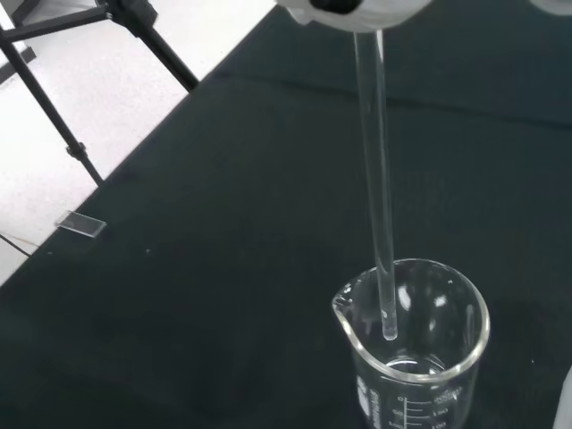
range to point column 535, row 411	12.4 inches
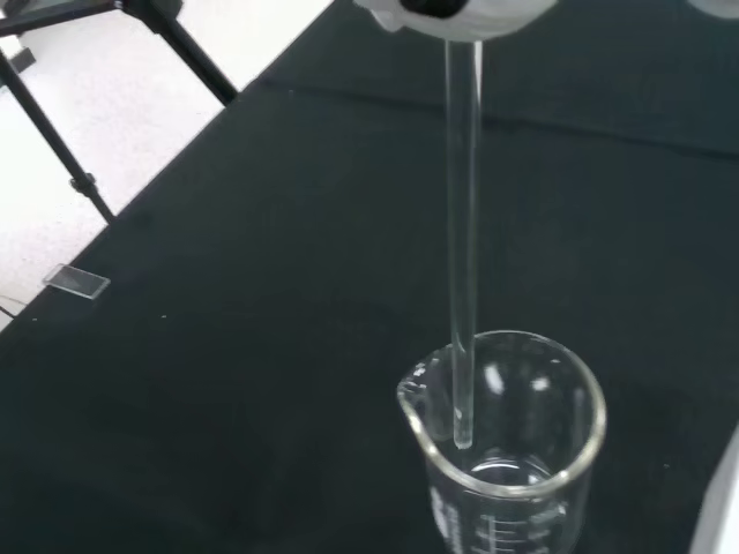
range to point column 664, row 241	16.5 inches
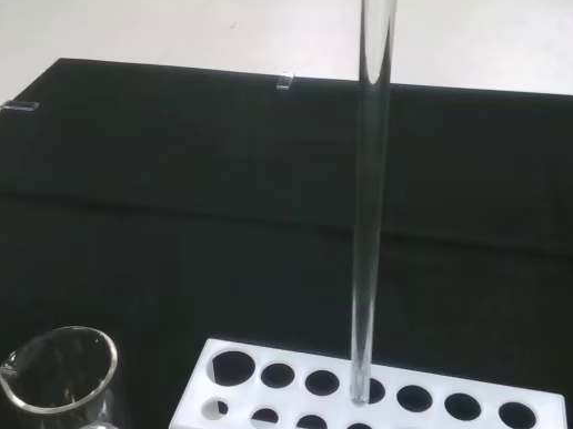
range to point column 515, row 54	39.6 inches
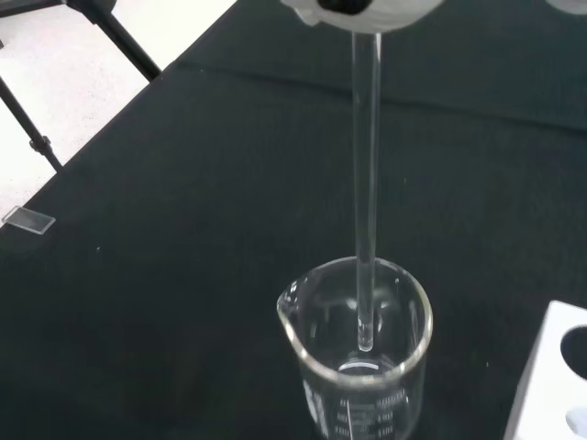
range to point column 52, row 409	13.9 inches
